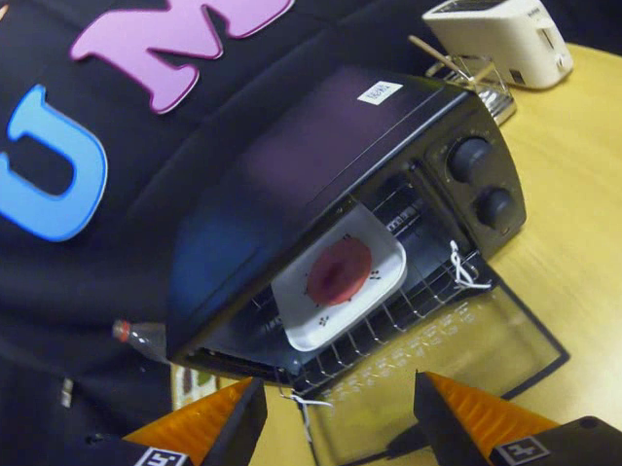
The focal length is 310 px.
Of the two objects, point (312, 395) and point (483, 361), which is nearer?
point (483, 361)

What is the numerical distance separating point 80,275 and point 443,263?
2.617ft

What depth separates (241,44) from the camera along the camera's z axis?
49.6cm

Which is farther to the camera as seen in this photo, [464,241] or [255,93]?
[255,93]

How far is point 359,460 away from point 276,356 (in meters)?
0.18

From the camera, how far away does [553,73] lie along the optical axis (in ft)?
1.04

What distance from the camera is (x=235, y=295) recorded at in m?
0.22

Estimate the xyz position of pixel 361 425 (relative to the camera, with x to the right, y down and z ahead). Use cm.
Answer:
(5.0, 23.9, 27.5)

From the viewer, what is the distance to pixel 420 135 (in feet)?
0.58

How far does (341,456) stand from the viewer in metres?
0.26

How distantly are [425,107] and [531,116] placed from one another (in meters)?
0.31

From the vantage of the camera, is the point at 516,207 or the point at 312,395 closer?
the point at 516,207

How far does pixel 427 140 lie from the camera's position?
18.1cm

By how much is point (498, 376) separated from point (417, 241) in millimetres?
183

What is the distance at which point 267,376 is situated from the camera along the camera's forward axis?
0.33 m

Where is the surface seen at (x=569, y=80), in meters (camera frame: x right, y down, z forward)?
(0.414, -0.300, 0.313)

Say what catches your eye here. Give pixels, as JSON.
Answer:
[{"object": "boxy black toaster oven", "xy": [348, 210]}, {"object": "white squarish plate", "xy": [378, 273]}]

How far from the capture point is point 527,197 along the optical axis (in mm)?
296
